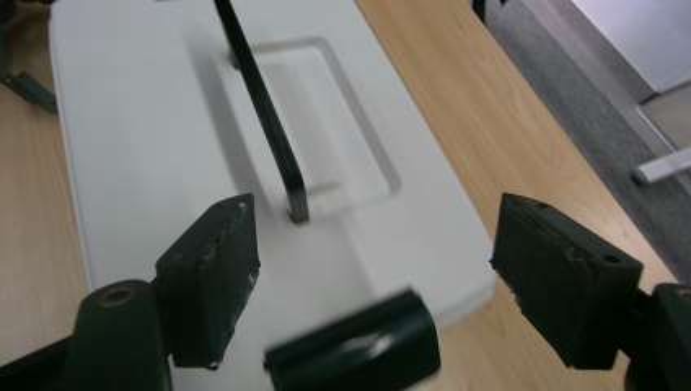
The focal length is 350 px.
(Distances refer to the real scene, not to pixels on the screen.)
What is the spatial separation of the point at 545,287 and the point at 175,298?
0.08 metres

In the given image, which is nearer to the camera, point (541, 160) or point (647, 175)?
point (541, 160)

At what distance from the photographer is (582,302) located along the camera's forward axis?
7.2 cm

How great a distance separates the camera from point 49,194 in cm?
28.5

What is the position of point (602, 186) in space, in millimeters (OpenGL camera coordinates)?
(291, 11, -395)

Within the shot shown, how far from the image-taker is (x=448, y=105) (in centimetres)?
40.3

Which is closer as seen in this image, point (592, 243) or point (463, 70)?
point (592, 243)

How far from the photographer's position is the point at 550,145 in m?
0.41

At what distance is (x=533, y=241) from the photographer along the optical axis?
86 millimetres

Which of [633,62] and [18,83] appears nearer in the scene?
[18,83]

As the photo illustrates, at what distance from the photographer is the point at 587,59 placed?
1.51m

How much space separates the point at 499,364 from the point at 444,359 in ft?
0.16

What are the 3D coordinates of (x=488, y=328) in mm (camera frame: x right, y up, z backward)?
(126, -115, -307)

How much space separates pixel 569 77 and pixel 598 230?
4.676 feet

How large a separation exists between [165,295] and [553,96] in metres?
1.68

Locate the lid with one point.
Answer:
(139, 153)

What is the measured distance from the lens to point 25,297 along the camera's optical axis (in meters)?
0.25

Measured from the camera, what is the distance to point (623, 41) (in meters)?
1.49
